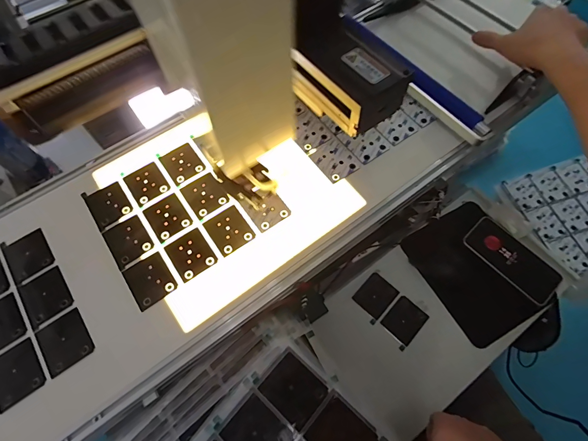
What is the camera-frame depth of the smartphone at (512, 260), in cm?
60.2
